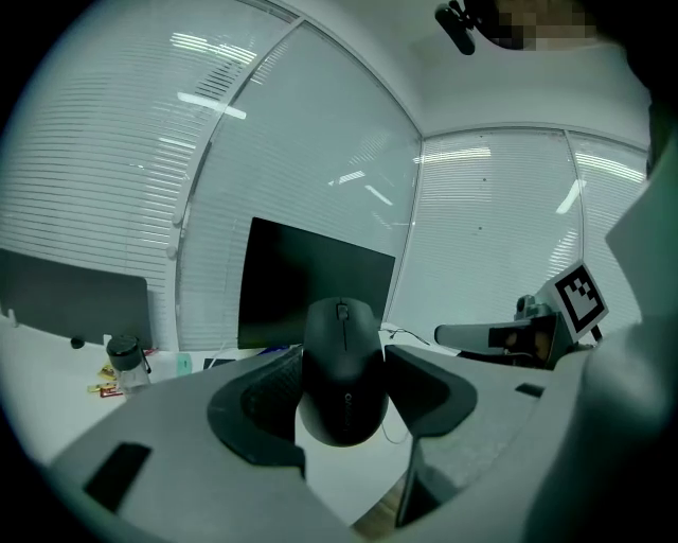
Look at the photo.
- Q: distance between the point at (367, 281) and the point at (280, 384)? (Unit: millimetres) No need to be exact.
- 587 millimeters
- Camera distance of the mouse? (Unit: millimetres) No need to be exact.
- 93 millimeters
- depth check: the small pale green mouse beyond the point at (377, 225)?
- This photo doesn't show any small pale green mouse.
